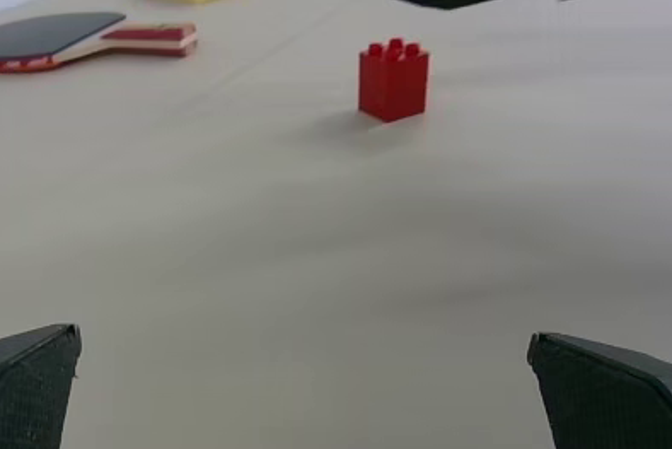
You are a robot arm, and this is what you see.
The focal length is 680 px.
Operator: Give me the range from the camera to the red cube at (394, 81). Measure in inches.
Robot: ~16.0 in
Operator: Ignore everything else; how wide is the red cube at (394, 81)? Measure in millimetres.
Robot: ~42 mm
